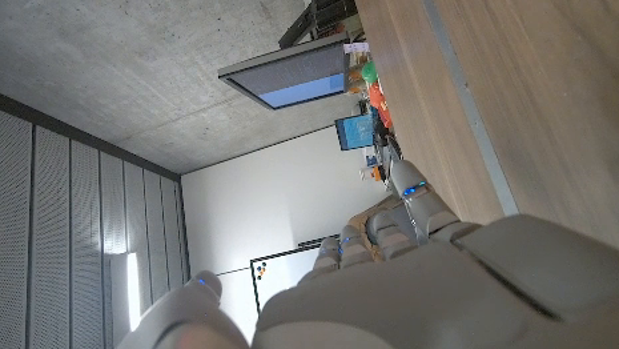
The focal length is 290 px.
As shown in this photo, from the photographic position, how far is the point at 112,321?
4.939ft

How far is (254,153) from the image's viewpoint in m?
2.51

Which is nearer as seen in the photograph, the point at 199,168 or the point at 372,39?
the point at 372,39

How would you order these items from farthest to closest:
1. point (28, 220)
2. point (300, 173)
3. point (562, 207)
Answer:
point (300, 173)
point (28, 220)
point (562, 207)

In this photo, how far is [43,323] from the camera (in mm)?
1164

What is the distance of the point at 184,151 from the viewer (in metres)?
2.21

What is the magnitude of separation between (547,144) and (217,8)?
1.30 m

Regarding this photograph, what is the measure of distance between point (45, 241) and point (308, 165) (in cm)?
172.6

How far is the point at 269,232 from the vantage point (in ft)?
7.47

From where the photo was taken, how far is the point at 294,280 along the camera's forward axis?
74.81 inches

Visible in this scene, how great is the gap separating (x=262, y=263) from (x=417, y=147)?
5.704 ft

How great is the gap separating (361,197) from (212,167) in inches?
51.19

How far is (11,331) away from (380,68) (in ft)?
5.32

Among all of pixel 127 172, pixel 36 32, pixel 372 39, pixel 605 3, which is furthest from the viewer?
pixel 127 172

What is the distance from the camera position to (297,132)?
2.42m

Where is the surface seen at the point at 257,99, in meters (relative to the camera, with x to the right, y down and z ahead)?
(-0.209, -0.267, 1.143)

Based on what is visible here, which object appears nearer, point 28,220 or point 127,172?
point 28,220

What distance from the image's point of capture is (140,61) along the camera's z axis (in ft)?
4.33

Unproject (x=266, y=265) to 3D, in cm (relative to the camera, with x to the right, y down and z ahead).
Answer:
(-29.9, 57.2, 195.6)

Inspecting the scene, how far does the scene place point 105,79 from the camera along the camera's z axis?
53.17 inches

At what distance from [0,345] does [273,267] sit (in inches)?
53.65

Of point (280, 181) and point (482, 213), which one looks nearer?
point (482, 213)

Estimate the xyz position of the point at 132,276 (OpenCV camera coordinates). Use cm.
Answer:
(-105.4, 55.5, 160.4)
